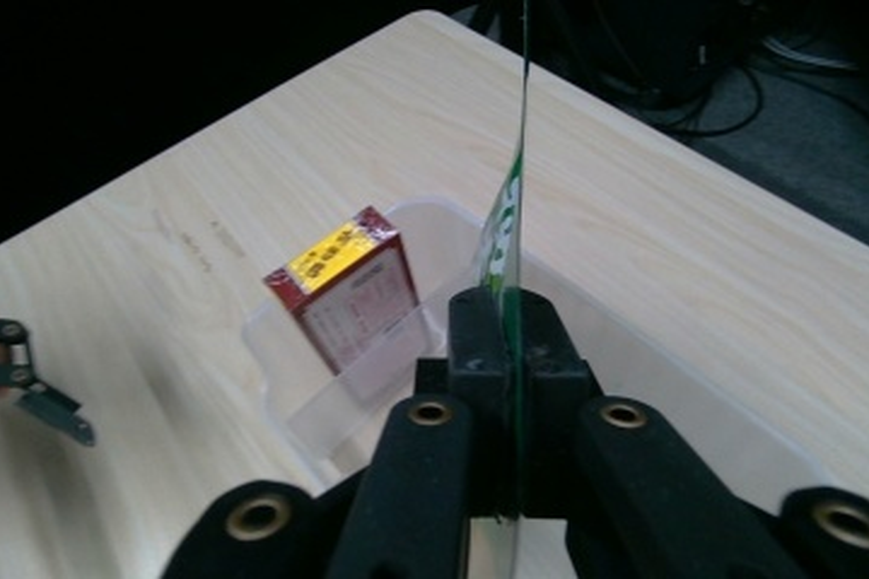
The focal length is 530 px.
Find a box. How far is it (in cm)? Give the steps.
Location: (343, 288)
Edges: (303, 324), (404, 249)
Size in pixels = √((404 − 303)² + (324 − 249)²) = 126 px
Physical size ≈ 5.5 cm
Distance from the camera = focal length × physical size ÷ size in pixels = 530 × 5.5 ÷ 126 = 23.1 cm
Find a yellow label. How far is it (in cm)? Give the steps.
Location: (343, 247)
Edges: (296, 280), (366, 232)
Size in pixels = √((366 − 296)² + (280 − 232)²) = 85 px
Physical size ≈ 3.6 cm
Distance from the camera = focal length × physical size ÷ size in pixels = 530 × 3.6 ÷ 85 = 22.4 cm
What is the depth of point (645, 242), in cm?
36.1
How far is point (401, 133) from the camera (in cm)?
45.3
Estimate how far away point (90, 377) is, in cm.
35.9
